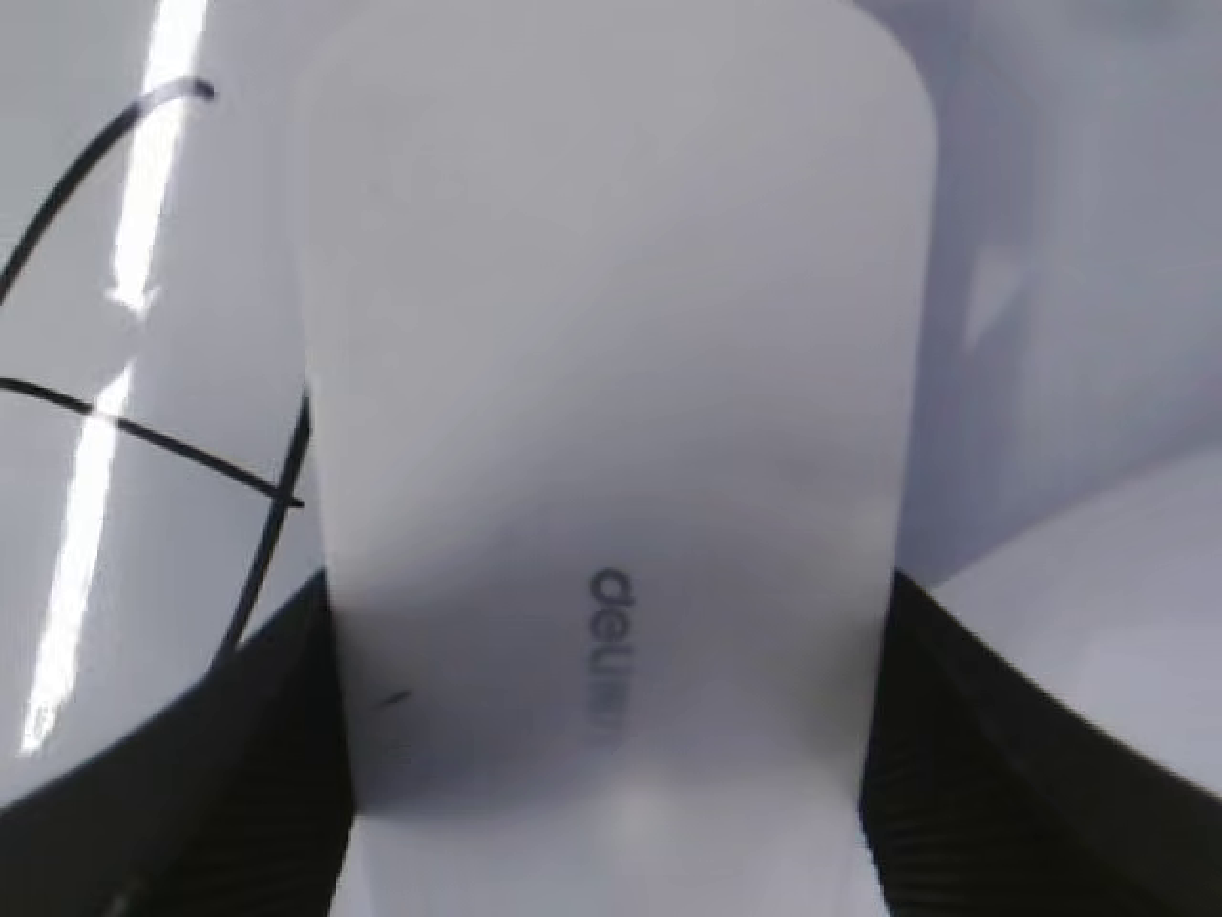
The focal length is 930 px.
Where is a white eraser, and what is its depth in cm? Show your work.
Position in the image: (602, 442)
Edge pixels: (316, 458), (905, 458)
Size in the image = 905 − 316 = 589 px
Physical size ≈ 6.0 cm
Depth = focal length × physical size / size in the image = 930 × 6.0 / 589 = 9.5 cm
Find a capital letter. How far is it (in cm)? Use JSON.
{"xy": [172, 449], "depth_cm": 14.9}
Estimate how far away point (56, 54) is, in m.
0.127
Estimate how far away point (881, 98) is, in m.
0.086
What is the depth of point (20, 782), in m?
0.186
